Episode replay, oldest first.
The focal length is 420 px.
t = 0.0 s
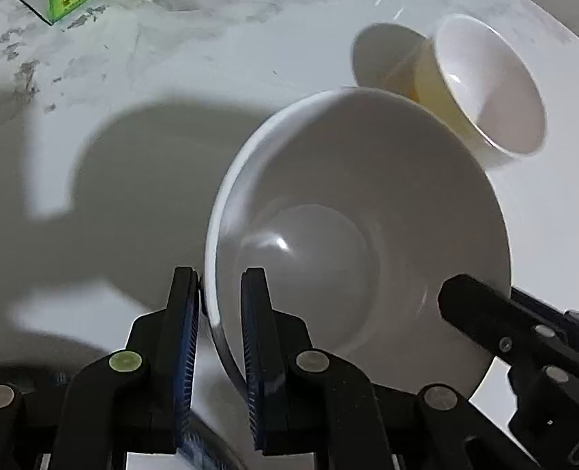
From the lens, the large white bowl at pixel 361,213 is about 17.4 cm away.
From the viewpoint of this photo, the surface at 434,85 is 23.9 cm away.
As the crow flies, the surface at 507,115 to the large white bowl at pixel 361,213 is 20.4 cm.
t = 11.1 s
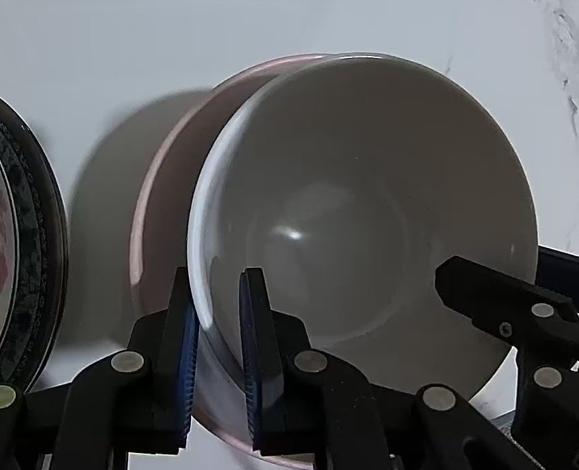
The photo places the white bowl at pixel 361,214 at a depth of 16.9 cm.
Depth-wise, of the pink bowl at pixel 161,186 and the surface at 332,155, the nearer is the pink bowl at pixel 161,186.
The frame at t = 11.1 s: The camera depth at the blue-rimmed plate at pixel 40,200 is 15.9 cm.
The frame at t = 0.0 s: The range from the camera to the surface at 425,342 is 15.9 cm.
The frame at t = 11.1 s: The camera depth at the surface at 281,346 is 8.9 cm.
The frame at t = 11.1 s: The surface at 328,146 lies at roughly 14.9 cm from the camera.
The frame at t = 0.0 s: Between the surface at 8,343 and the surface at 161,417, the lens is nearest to the surface at 161,417.
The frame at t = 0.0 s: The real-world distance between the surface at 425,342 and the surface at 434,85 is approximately 15.9 cm.
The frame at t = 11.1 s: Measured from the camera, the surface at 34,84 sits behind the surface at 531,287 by 7.8 cm.
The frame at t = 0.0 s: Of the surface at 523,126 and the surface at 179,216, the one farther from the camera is the surface at 523,126.
